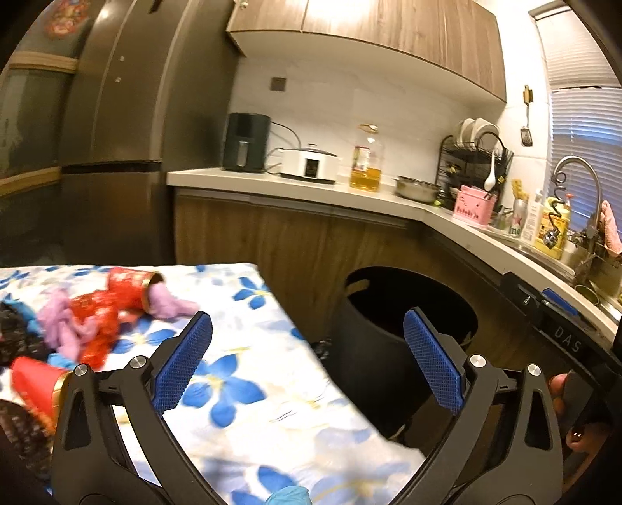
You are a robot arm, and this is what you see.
Behind the flowered cloth seen at (249, 389), at a greater camera distance, sits the spot at (480, 127), by 24 inches.
The spot at (435, 341) is at a depth of 3 inches.
The range from the camera to the spot at (198, 403) is 7 inches.
In this image, the depth of the spot at (338, 371) is roughly 12 inches.
In this image, the depth of the spot at (442, 143) is roughly 47 inches.
